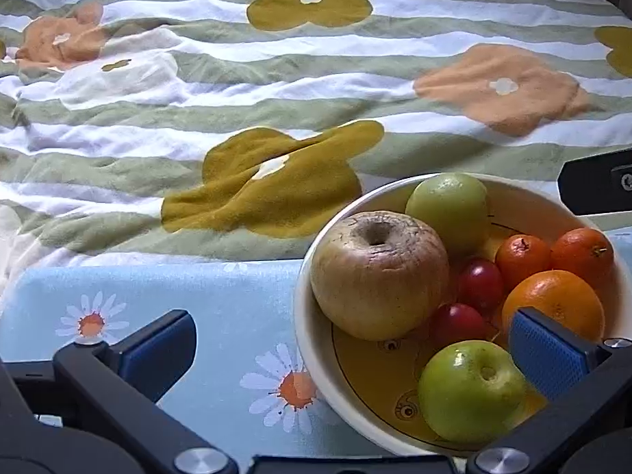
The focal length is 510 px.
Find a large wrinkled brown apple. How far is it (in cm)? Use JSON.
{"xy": [378, 275], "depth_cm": 24.8}
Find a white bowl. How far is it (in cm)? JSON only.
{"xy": [631, 293], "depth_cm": 26.9}
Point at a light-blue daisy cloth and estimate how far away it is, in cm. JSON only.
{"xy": [142, 307], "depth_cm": 31.3}
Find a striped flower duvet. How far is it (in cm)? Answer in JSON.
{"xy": [257, 81], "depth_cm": 85.9}
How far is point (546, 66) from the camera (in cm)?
84.9
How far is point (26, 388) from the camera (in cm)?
8.3
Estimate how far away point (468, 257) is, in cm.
30.8
